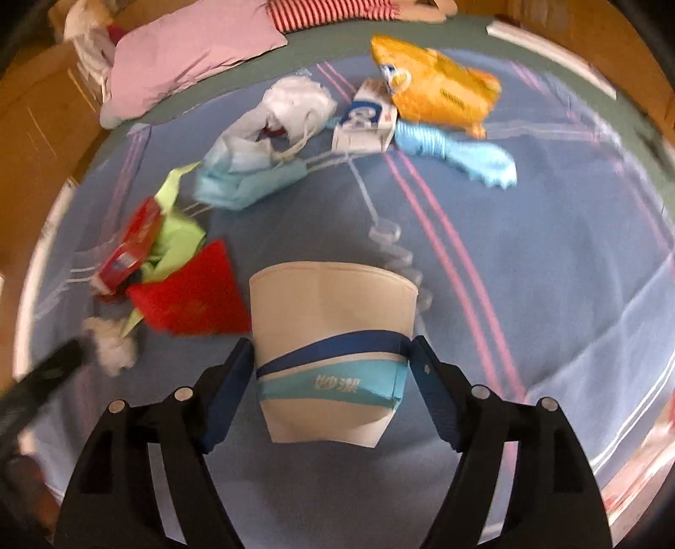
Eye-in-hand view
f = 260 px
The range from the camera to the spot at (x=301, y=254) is 0.172 m.
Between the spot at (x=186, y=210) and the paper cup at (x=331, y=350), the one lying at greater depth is the spot at (x=186, y=210).
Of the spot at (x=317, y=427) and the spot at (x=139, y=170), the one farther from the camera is the spot at (x=139, y=170).
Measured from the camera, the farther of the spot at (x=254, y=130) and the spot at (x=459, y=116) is the spot at (x=254, y=130).
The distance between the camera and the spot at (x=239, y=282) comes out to 0.171 m.
